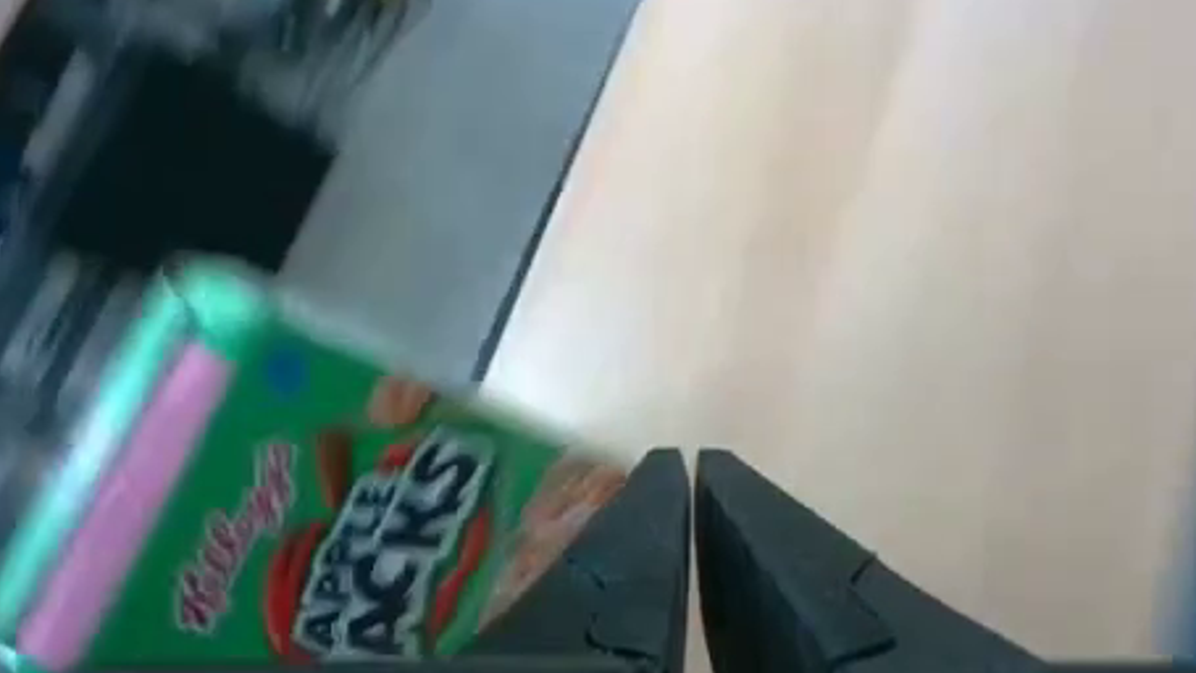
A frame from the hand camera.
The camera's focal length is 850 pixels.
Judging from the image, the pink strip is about 54 mm long.
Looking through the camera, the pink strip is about 133 mm away.
